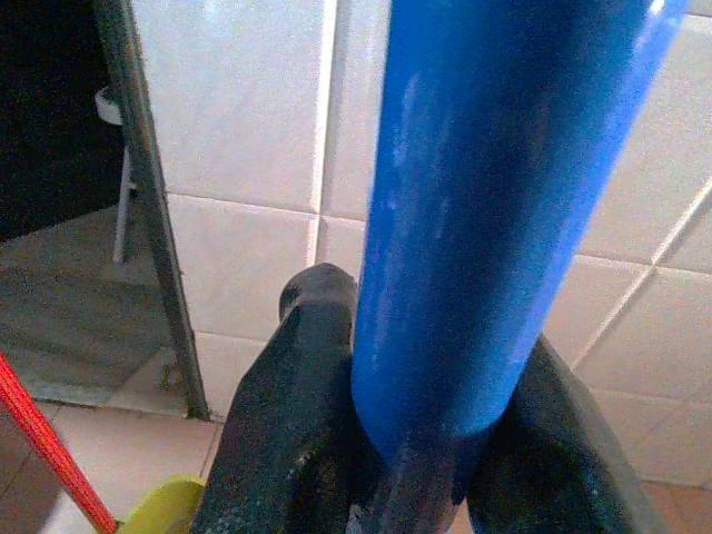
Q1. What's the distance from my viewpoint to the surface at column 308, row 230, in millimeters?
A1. 476

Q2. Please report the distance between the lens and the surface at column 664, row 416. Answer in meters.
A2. 0.680

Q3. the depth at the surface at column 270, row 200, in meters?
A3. 0.453

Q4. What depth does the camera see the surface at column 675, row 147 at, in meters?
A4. 0.370

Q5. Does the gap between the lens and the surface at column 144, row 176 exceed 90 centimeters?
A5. no

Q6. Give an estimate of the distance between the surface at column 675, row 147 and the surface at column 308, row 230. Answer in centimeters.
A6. 33.7

